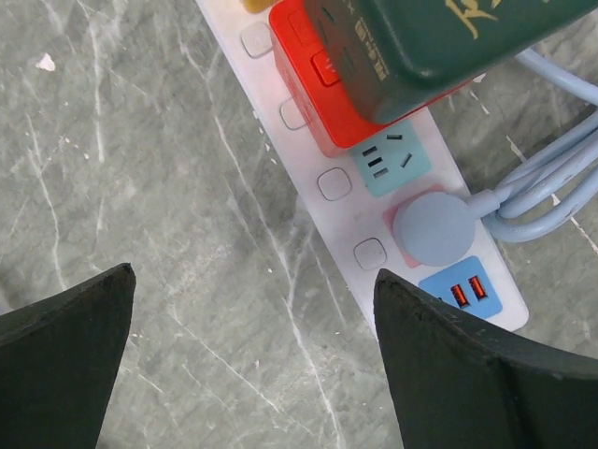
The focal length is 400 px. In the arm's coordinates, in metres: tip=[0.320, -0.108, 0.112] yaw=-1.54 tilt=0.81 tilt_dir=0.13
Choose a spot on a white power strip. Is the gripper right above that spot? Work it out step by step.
White power strip: at (346, 210)
Spot straight below the gripper: (278, 242)
Error right in the picture ~ 0.039 m
Error up in the picture ~ 0.021 m
Picture right, in the arm's axes = (cos(yaw), sin(yaw)) = (cos(-1.54), sin(-1.54)) = (0.031, -1.000)
Picture up, in the arm's axes = (-sin(yaw), cos(yaw)) = (1.000, 0.031)
Move = error right * picture right + error up * picture up = 0.039 * (0.031, -1.000) + 0.021 * (1.000, 0.031) = (0.022, -0.038) m
New position = tip + move = (0.320, -0.108) + (0.022, -0.038) = (0.342, -0.146) m
Length of the move = sqrt(0.022**2 + (-0.038)**2) = 0.044 m
Lined up (within 0.02 m)? 0.044 >= 0.02, so no
